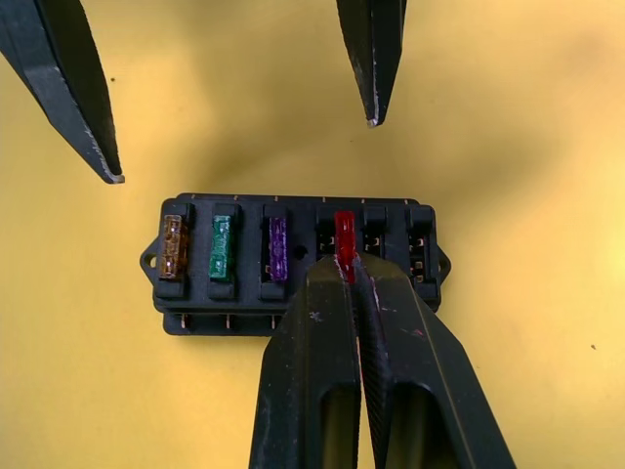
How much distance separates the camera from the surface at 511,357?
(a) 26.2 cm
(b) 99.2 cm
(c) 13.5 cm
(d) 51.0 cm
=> c
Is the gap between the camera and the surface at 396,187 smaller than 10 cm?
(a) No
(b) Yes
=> a
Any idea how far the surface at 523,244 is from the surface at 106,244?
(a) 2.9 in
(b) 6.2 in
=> b
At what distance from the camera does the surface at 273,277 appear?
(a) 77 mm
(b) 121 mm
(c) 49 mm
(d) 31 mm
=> b
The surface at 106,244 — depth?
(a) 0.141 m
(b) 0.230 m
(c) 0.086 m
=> a
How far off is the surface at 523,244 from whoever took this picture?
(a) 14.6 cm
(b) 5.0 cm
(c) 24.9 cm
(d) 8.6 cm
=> a
